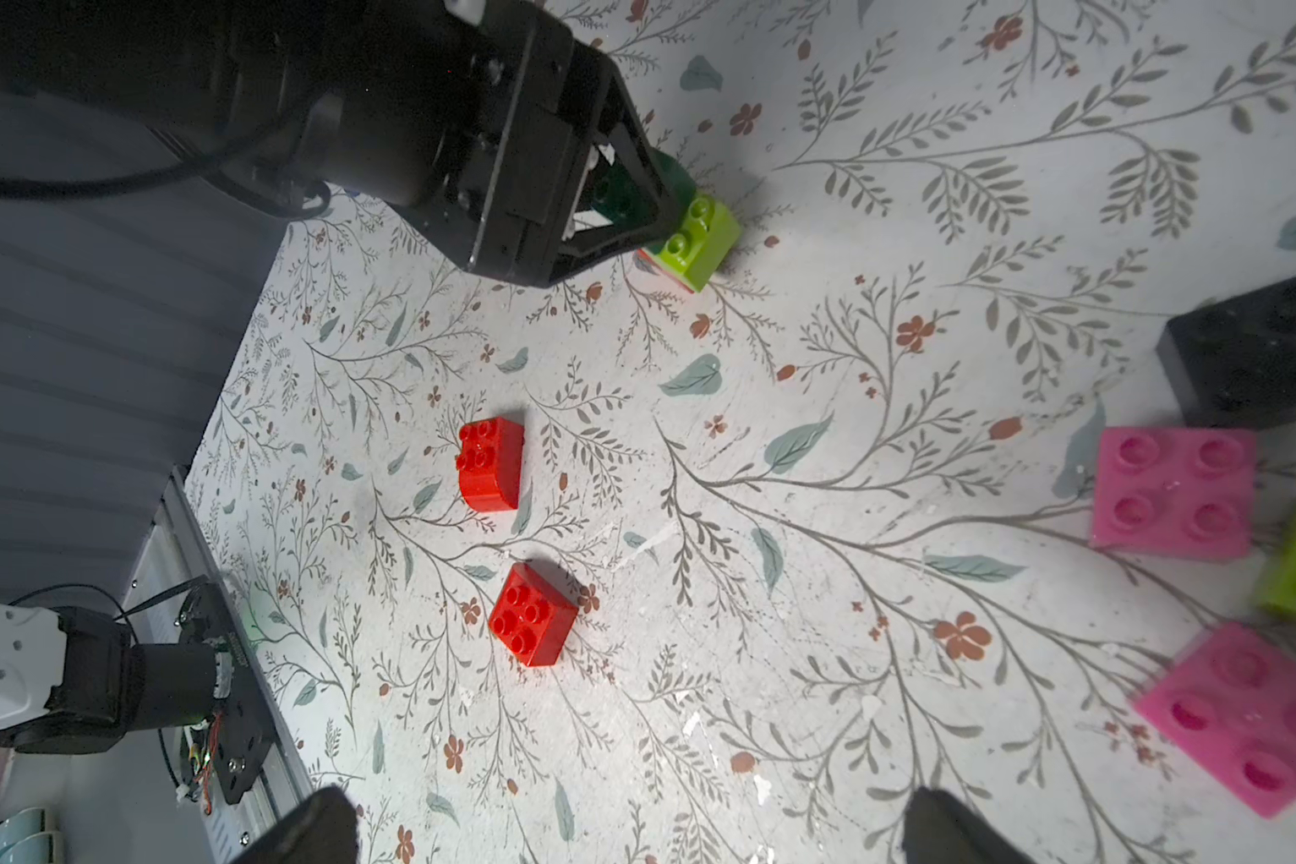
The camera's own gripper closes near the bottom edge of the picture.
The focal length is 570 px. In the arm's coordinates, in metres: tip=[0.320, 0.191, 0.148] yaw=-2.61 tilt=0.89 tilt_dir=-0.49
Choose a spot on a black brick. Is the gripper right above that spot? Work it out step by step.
Black brick: pixel (1267, 347)
Spot straight below the gripper: (847, 737)
Offset right in the picture ≈ 0.121 m
Offset up in the picture ≈ 0.099 m
Picture right, in the arm's axes = (cos(yaw), sin(yaw)) = (cos(-2.61), sin(-2.61)) = (-0.862, -0.507)
Picture up, in the arm's axes = (-sin(yaw), cos(yaw)) = (0.507, -0.862)
Move = offset right * picture right + offset up * picture up = 0.121 * (-0.862, -0.507) + 0.099 * (0.507, -0.862) = (-0.054, -0.147) m
New position = tip + move = (0.320, 0.191) + (-0.054, -0.147) = (0.266, 0.044) m
Distance to move = sqrt((-0.054)^2 + (-0.147)^2) = 0.157 m
Lined up (within 0.02 m)? 0.157 >= 0.02, so no
